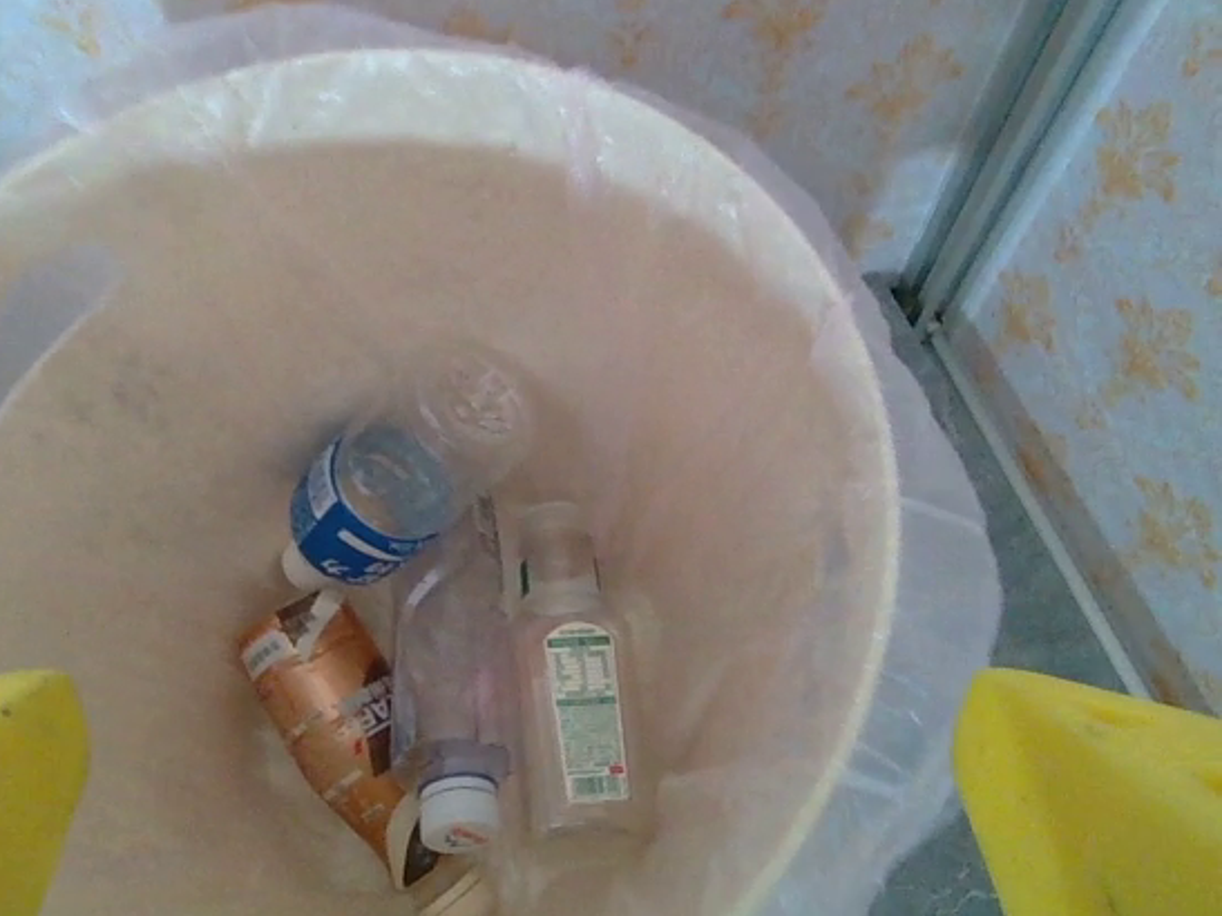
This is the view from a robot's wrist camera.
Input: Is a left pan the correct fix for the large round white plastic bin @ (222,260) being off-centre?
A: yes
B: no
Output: A
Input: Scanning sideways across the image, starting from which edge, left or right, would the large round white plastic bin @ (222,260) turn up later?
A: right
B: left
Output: A
